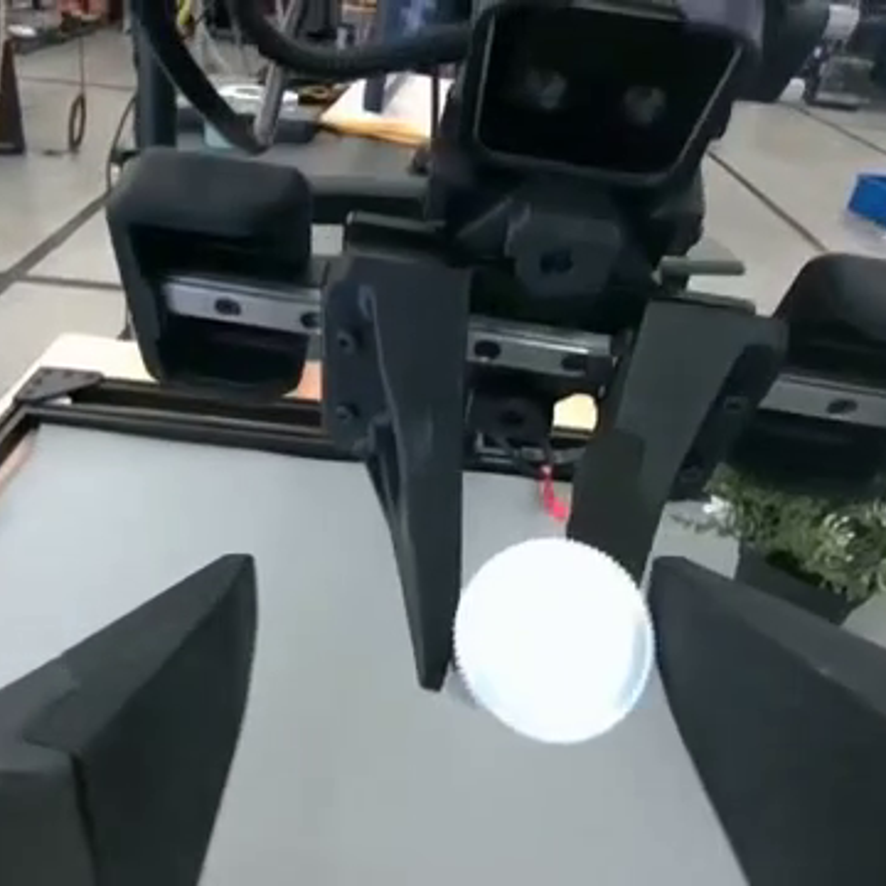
**Question:** Camera distance of the cap at (547, 643), in mm? No need to be exact. Reply in plain English.
**Answer:** The z-distance from the camera to the cap at (547, 643) is 104 mm.

**Question:** In which direction and by how much should the end effector translate sideways to align with the cap at (547, 643), in mm? No need to be exact. Reply in plain English.
**Answer:** The side-to-side move that centers the gripper on the cap at (547, 643) is 11 mm right.

**Question:** Tell me whether the cap at (547, 643) is above or below the gripper axis in the wrist view, and how far. Give it in mm. No need to be exact. Reply in plain English.
**Answer:** From the hand camera's perspective, the cap at (547, 643) is offset from the gripper centerline by 4 mm down.

